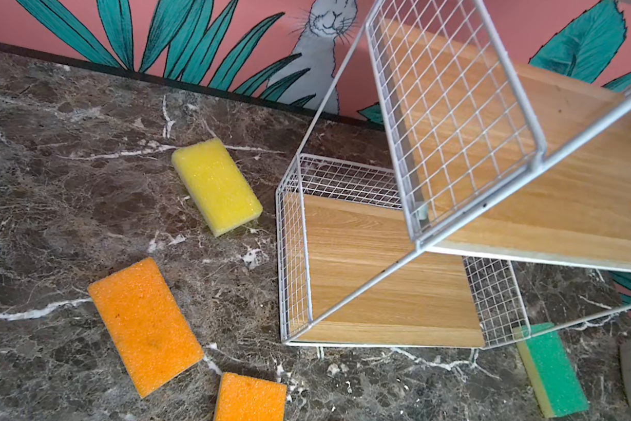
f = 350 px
Check the length of the orange sponge at (153, 339). Roughly is fine.
Roughly 115 millimeters at its longest.
What's the depth of the orange sponge at (153, 339) in this frame? Roughly is fine.
Estimated at 343 millimeters.
How far away does the green sponge at (561, 397) sit from the point where this was shot? Roughly is fine.
Estimated at 482 millimeters.
